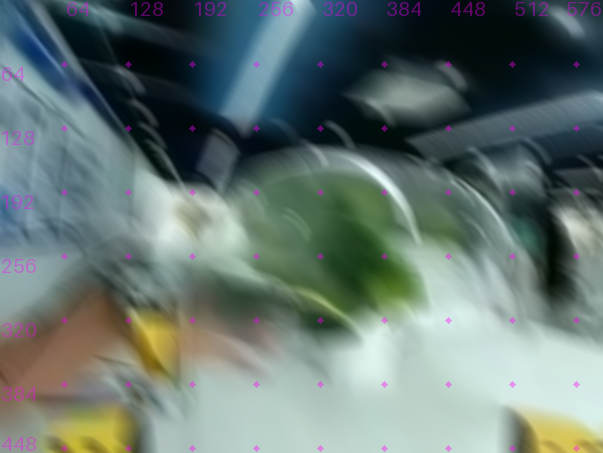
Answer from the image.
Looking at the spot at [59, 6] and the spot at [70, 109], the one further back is the spot at [70, 109].
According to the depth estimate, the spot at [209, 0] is ten feet from the camera.
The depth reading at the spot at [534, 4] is eight feet.
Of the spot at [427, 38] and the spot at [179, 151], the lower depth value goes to the spot at [427, 38].
